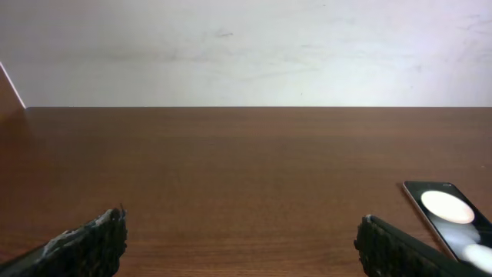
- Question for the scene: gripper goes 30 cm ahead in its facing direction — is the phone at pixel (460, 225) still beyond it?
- No.
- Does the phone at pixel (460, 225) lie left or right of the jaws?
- Right.
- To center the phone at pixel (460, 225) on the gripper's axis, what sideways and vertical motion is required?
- Right: 26.2 cm, then down: 15.7 cm.
